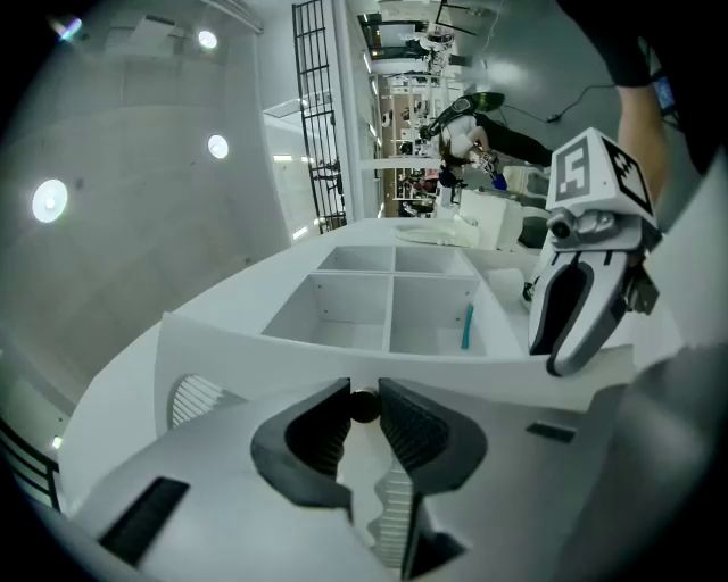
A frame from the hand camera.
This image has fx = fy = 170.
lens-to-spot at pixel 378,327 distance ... 27.8 inches
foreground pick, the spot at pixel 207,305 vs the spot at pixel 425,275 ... the spot at pixel 425,275
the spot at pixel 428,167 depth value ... 122.2 inches
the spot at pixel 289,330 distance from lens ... 20.8 inches
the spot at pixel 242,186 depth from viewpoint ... 150.5 inches
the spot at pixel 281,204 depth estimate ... 187.7 inches
